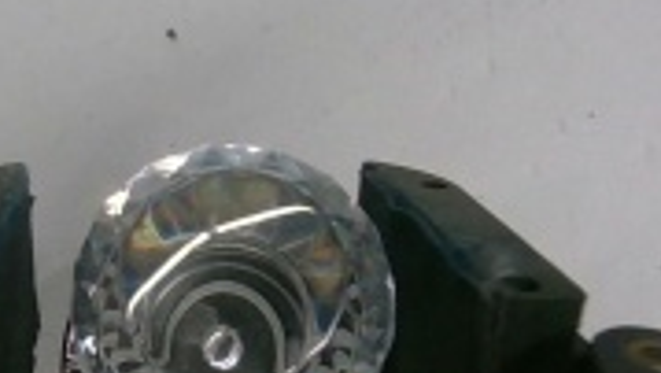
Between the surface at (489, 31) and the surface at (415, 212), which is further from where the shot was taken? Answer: surface at (489, 31)
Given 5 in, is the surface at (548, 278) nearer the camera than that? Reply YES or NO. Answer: YES
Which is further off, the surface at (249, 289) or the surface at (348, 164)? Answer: surface at (348, 164)
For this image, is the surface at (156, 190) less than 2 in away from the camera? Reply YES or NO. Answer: NO
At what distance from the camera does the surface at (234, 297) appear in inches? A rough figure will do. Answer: 4
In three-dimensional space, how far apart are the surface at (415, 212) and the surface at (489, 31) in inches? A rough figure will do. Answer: 3
